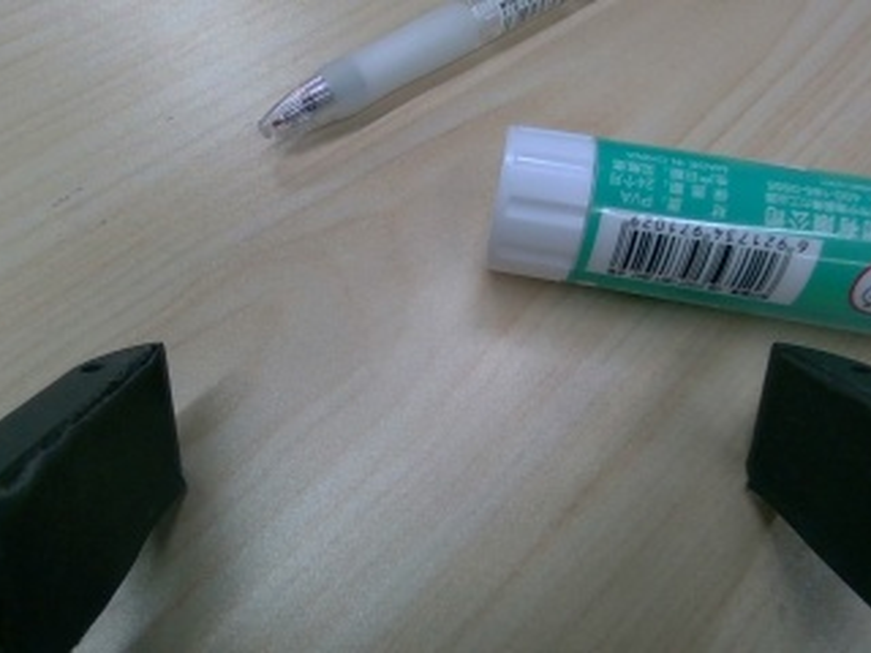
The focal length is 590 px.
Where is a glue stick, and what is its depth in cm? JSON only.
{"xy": [755, 229], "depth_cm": 8.8}
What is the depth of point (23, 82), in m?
0.135
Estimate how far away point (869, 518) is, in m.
0.065
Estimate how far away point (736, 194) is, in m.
0.089
